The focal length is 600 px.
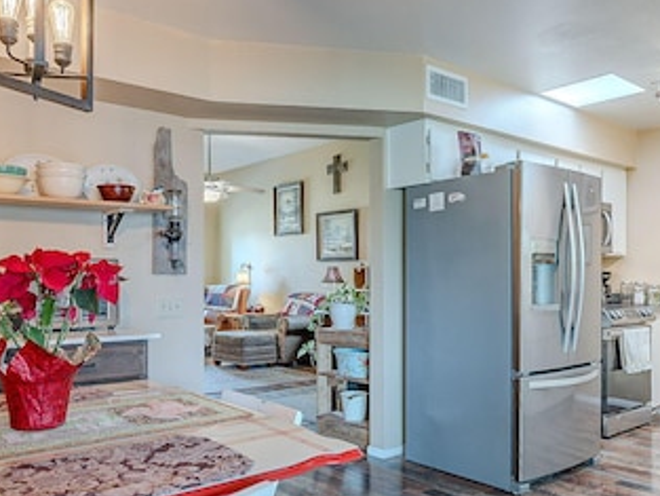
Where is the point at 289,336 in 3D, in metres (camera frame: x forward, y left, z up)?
(7.41, 0.52, -1.11)

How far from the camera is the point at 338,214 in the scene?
7.50 meters

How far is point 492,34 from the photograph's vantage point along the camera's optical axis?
3522mm

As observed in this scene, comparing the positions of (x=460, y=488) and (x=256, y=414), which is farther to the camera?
(x=460, y=488)

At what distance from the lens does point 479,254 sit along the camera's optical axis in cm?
359

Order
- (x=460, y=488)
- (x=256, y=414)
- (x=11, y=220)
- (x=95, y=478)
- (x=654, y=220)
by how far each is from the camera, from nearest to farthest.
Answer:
(x=95, y=478) → (x=256, y=414) → (x=11, y=220) → (x=460, y=488) → (x=654, y=220)

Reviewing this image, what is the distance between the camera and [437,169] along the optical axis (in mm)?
4021

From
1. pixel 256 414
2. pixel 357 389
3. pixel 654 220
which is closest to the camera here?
pixel 256 414

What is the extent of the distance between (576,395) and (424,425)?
0.93 m

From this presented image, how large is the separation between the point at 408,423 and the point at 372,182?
64.7 inches

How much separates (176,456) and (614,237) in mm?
5300

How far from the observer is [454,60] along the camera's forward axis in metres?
3.92

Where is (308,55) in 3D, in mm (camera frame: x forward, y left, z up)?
(3597, 137, 1123)

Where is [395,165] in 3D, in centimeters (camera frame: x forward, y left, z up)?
(413, -43, 55)

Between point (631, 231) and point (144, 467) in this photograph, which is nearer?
point (144, 467)

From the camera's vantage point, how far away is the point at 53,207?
3074mm

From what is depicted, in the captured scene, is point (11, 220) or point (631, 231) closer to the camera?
point (11, 220)

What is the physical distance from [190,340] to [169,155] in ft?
3.65

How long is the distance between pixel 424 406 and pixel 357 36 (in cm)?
228

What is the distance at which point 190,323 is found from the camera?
3.57 m

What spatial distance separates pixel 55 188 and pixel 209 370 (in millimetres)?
4716

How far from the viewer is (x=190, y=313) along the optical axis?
141 inches

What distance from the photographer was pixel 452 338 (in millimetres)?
3727
